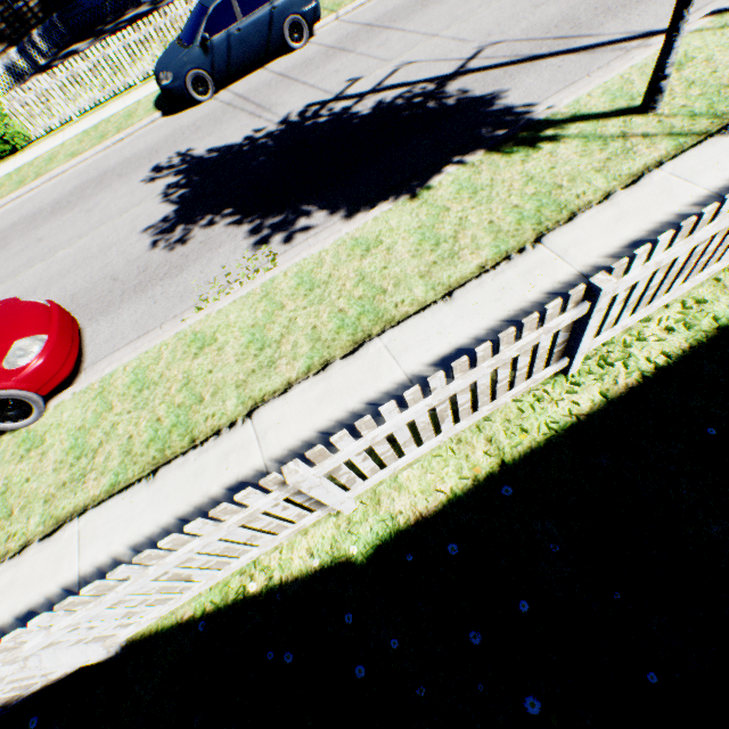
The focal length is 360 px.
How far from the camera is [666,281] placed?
3.21 metres

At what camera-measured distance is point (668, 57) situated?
4477 mm

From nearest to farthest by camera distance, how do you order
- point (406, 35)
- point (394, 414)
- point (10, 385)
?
1. point (394, 414)
2. point (10, 385)
3. point (406, 35)

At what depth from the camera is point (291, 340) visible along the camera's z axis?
15.3 ft

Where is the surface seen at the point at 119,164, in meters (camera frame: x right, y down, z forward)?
(-6.44, -5.24, 9.56)

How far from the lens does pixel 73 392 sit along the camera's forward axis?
5.29 metres

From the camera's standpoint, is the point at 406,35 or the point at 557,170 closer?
the point at 557,170

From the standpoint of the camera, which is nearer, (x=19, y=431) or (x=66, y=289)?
(x=19, y=431)

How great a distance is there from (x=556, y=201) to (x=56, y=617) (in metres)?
6.30

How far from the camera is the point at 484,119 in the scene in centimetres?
617

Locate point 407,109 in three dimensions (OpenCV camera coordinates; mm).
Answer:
(819, -4884, 6992)

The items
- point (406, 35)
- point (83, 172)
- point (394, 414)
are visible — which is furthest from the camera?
point (83, 172)

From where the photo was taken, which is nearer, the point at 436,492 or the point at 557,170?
the point at 436,492

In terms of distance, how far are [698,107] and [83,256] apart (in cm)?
1059

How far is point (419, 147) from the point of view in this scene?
626 centimetres

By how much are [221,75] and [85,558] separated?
38.2 feet

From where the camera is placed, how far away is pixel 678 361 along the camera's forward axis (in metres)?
3.37

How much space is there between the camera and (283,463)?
3822 millimetres

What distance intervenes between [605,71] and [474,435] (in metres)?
6.63

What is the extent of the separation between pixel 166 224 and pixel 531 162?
6619 millimetres

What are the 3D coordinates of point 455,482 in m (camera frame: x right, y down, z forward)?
(0.84, 1.09, 3.36)

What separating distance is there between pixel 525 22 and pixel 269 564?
1065cm

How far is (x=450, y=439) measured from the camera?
355 cm
